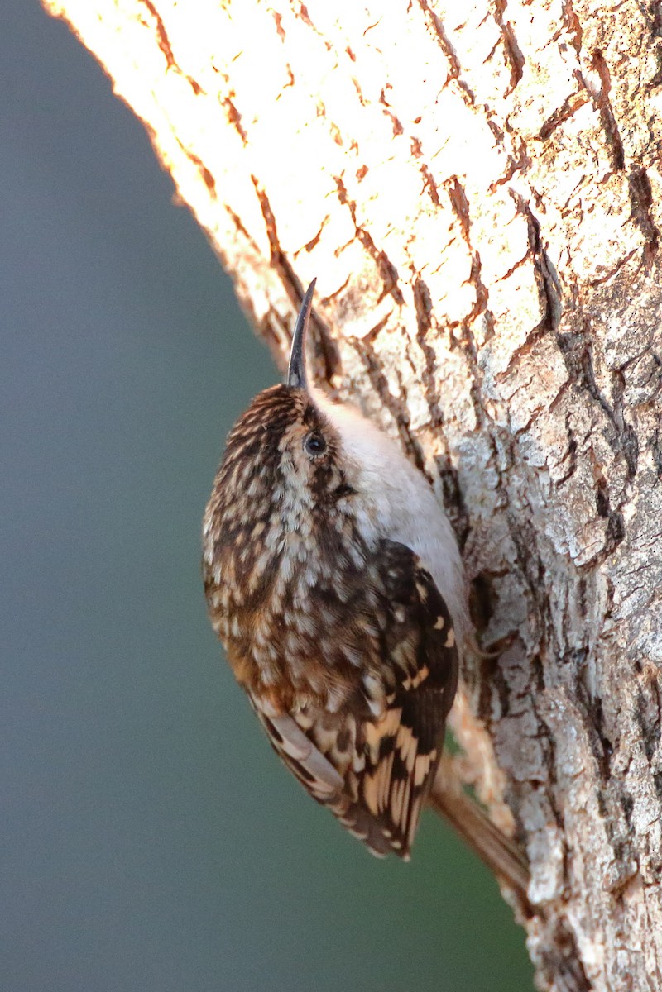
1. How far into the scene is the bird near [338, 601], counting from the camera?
roughly 18.1 cm
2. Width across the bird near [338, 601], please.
roughly 3.5 cm
